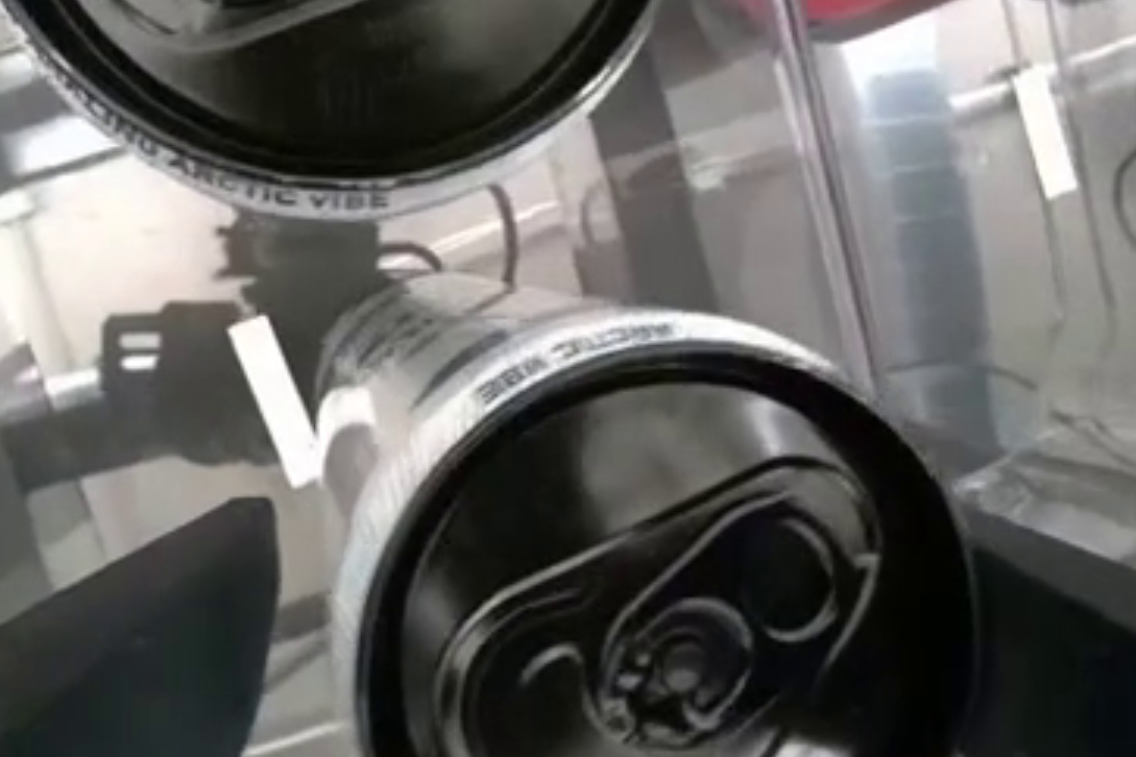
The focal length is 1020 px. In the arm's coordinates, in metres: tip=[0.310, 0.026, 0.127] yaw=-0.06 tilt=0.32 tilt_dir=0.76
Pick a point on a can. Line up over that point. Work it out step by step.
Can: pixel (652, 605)
Where the gripper would land: (584, 542)
Error right in the image ≈ -0.004 m
Error up in the image ≈ 0.004 m
Image right, in the arm's axes = (cos(yaw), sin(yaw)) = (cos(-0.06), sin(-0.06)) = (0.998, -0.060)
Image up, in the arm's axes = (-sin(yaw), cos(yaw)) = (0.060, 0.998)
Move = error right · image right + error up · image up = -0.004 · (0.998, -0.060) + 0.004 · (0.060, 0.998) = (-0.004, 0.004) m
Target = tip + move = (0.310, 0.026) + (-0.004, 0.004) = (0.306, 0.030) m
Distance to move = √((-0.004)² + 0.004²) = 0.006 m
Already lined up (within 0.02 m)? 0.006 < 0.02, so yes
